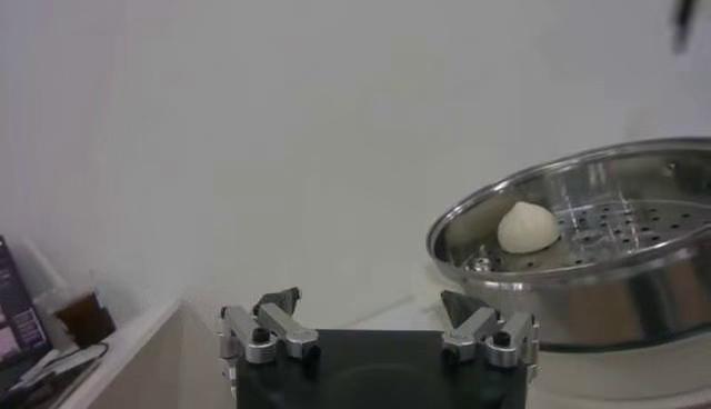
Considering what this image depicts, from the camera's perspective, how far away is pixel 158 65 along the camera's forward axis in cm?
67.0

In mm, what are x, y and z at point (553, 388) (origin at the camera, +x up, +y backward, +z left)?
(-167, -331, -180)

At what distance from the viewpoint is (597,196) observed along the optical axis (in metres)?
0.481

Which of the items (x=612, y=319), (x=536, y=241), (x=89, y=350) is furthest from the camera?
(x=89, y=350)

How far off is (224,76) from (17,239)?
530mm

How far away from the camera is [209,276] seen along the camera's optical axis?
755 mm

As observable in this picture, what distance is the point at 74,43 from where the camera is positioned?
0.658 metres

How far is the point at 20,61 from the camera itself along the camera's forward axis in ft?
2.165

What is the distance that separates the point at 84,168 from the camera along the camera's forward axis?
0.701m

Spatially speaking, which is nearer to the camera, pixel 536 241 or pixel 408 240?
pixel 536 241

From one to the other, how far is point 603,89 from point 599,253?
1.402ft

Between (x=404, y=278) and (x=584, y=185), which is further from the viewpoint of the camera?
(x=404, y=278)

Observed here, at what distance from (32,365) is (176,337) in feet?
0.785

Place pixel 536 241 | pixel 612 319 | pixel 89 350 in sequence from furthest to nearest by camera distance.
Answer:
pixel 89 350, pixel 536 241, pixel 612 319

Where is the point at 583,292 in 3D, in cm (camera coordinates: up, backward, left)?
(-6.5, -27.1, -17.0)

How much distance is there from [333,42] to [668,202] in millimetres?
560

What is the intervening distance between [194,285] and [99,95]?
0.407 m

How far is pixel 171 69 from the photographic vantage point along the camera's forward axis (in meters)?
0.672

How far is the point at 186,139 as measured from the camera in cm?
69.8

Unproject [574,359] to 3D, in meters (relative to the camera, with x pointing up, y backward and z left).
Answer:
(-0.125, -0.296, -0.178)

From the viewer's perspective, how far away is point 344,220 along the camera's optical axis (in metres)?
0.736

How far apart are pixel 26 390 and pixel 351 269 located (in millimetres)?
561

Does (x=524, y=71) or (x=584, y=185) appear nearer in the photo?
(x=584, y=185)
